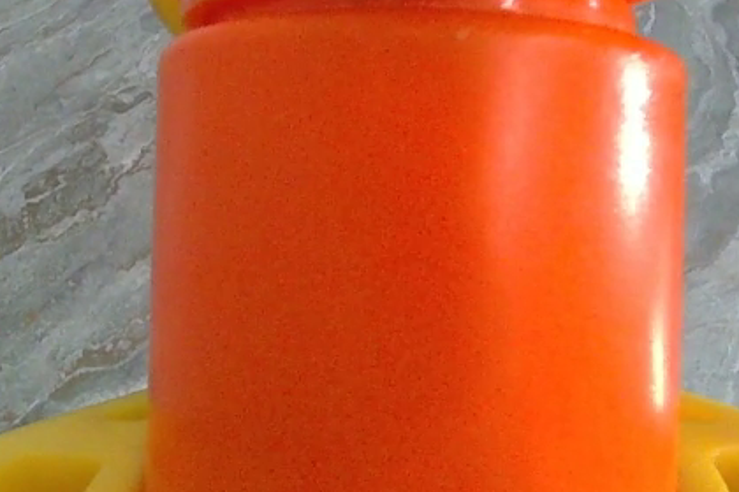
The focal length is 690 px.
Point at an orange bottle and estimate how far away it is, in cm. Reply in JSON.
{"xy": [414, 292], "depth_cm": 4.9}
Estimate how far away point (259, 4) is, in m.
0.06
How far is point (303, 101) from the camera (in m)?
0.05
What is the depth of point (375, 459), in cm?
5.0
